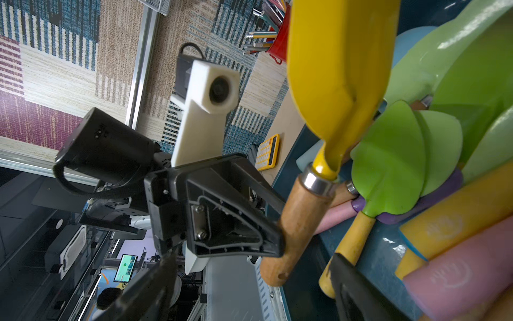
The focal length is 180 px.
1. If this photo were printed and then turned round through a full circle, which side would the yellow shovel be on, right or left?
right
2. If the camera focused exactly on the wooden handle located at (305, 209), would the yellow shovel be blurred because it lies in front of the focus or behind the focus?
in front of the focus
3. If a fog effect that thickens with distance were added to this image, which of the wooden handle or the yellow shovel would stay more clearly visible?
the yellow shovel
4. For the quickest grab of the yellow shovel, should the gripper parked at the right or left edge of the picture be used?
right
